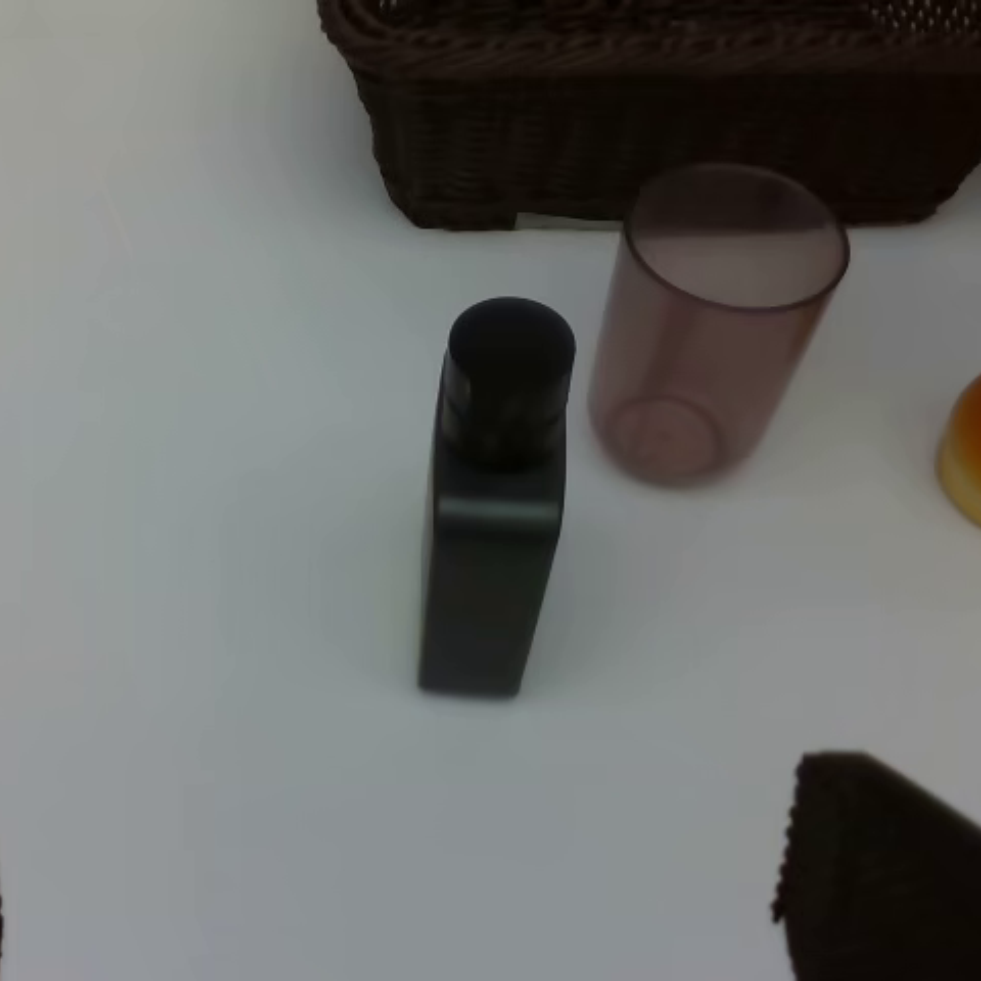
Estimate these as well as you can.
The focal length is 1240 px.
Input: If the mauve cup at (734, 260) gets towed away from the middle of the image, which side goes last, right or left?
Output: left
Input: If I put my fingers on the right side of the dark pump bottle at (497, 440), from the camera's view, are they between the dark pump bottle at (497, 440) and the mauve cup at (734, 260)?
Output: yes
